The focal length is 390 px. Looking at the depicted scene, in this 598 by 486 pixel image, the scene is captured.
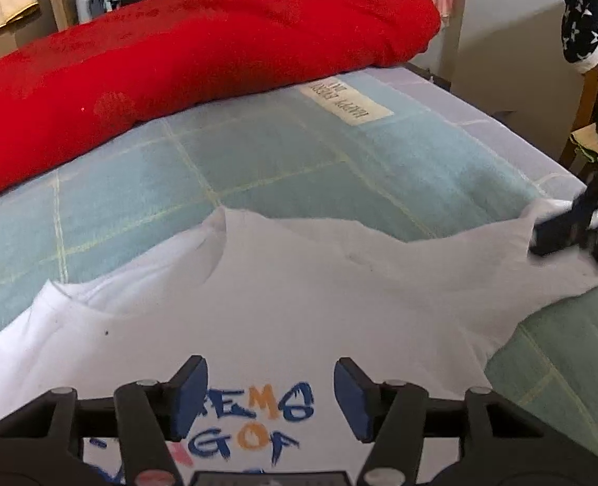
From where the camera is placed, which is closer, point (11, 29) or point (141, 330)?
point (141, 330)

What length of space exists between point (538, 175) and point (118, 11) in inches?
31.42

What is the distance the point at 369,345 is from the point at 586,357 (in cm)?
18.8

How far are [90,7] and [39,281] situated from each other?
161.0 centimetres

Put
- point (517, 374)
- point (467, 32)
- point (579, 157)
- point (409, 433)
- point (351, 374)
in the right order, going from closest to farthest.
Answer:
1. point (409, 433)
2. point (351, 374)
3. point (517, 374)
4. point (579, 157)
5. point (467, 32)

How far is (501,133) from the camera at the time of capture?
49.2 cm

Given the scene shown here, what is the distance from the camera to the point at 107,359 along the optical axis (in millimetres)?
235

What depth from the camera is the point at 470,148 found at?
44.5cm

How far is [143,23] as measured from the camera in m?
0.507

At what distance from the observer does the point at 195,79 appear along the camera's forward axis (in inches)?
18.42

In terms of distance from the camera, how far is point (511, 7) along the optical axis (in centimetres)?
118.4

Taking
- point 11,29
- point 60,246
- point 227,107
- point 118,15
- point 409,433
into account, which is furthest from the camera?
point 11,29

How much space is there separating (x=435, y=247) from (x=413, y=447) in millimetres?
271

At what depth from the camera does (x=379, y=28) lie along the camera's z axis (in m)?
0.579

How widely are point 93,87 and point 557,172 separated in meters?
0.599

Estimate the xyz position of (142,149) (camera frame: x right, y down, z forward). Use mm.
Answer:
(-180, -112, 423)

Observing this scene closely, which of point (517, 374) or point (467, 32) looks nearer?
point (517, 374)

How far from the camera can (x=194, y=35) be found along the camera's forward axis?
463 mm

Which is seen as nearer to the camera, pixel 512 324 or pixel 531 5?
pixel 512 324

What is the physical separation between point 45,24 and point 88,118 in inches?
49.40

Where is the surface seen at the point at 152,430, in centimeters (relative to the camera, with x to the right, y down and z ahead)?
(-3.0, 3.9, 7.1)

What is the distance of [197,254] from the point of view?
30.4 centimetres

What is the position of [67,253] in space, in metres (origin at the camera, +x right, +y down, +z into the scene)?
(-0.207, 0.005, 0.308)
